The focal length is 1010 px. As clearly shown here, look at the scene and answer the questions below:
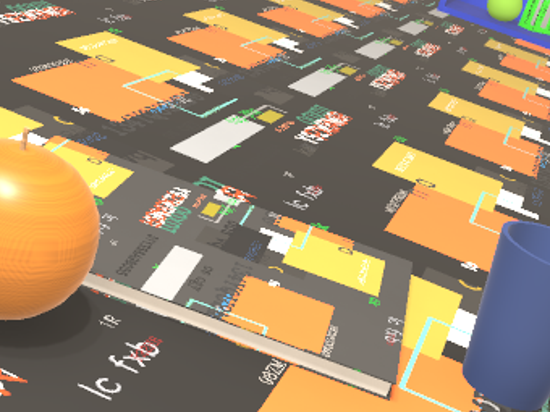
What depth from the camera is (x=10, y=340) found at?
436 mm

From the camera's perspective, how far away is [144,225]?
568mm

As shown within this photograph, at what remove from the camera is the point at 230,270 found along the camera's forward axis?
547 mm

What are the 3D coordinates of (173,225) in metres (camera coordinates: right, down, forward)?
(-0.059, 0.011, 0.581)

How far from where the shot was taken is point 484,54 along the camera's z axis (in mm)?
1618

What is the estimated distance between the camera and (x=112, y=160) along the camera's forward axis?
2.124 ft

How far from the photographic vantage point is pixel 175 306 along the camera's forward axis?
19.51 inches

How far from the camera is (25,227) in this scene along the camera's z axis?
409 mm

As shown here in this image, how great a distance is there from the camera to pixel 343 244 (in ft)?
2.082

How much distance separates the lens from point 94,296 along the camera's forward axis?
0.496 m
